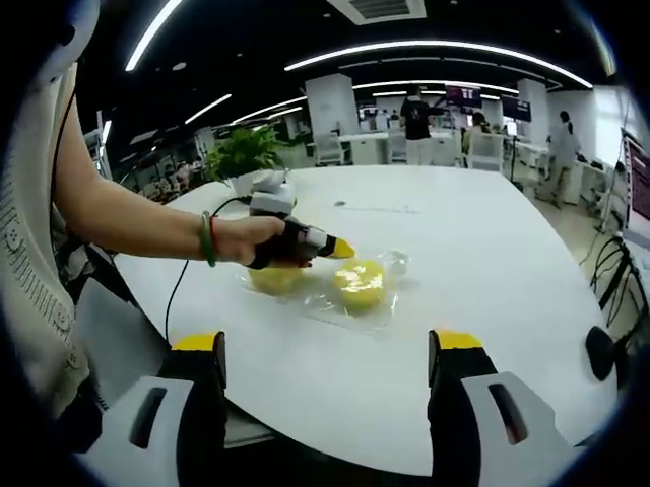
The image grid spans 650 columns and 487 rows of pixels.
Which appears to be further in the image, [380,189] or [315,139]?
[315,139]

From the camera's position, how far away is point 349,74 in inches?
172.01

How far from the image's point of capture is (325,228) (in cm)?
56.0

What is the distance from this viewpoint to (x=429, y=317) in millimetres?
269

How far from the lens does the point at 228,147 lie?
2.469 ft

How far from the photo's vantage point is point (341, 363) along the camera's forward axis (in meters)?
0.236

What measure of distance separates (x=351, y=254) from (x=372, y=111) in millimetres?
5748

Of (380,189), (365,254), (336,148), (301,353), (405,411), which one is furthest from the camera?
(336,148)

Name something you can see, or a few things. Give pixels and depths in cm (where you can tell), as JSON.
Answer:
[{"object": "potted plant", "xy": [244, 151], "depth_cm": 76.9}, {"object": "black cable", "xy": [179, 280]}, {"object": "white table", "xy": [488, 264], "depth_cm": 32.5}]

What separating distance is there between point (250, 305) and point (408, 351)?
0.268 m

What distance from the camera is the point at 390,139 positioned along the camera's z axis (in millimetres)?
2867

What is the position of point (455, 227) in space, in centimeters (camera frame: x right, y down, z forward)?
(31.3, -3.1, 45.5)

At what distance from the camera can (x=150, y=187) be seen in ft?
12.819

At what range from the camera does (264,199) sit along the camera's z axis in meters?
0.301

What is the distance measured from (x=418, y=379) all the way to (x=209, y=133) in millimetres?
6109

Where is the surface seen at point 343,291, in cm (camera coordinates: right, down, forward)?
(2.6, 7.6, 31.5)

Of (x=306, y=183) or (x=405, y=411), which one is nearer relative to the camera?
(x=405, y=411)

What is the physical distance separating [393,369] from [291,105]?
229.72 inches
